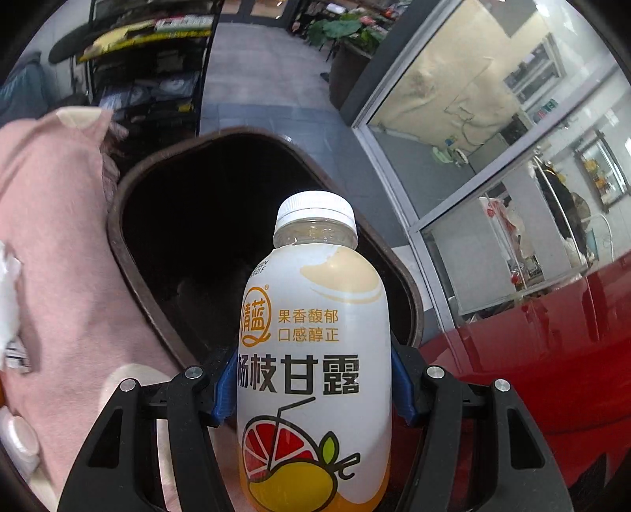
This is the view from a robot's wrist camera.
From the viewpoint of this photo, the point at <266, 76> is 161 cm away.
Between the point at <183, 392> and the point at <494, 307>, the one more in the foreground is the point at <183, 392>.
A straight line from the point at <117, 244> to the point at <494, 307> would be 121 cm long.
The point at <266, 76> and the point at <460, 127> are 171 cm apart.
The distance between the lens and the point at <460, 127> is 153 cm.
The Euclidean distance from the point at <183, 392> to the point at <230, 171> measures 26 cm.
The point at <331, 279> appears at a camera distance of 9 cm.
